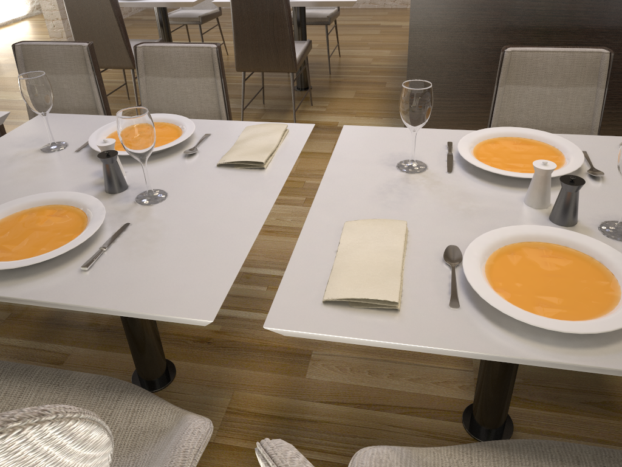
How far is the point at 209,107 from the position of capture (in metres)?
2.21

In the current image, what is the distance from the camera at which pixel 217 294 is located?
1.04 metres

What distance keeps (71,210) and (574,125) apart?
169cm

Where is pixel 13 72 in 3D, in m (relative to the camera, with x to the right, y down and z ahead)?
(-2.86, -1.33, 5.17)

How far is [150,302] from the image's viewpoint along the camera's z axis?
102cm

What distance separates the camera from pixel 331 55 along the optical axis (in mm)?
5214

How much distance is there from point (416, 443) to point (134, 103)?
11.6ft

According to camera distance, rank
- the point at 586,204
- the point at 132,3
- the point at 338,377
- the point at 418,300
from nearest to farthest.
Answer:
1. the point at 418,300
2. the point at 586,204
3. the point at 338,377
4. the point at 132,3

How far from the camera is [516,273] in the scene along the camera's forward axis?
3.35ft

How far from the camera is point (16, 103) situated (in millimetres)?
4383

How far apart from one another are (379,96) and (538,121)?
2.31 m

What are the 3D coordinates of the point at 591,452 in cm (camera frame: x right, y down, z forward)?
(51, 44, 98)

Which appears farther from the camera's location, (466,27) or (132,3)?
(132,3)

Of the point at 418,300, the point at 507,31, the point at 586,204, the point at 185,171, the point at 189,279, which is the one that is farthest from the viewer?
the point at 507,31

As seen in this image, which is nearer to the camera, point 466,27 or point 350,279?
point 350,279

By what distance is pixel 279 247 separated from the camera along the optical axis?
2488mm

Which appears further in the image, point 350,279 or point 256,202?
point 256,202

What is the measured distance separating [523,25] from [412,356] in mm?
1881

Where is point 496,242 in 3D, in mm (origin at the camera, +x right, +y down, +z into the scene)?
(377, 64, 1094)

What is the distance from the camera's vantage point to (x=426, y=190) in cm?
135

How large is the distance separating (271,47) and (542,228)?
2.60 meters

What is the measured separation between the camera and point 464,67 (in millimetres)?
2961

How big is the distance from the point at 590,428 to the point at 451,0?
2.11 meters
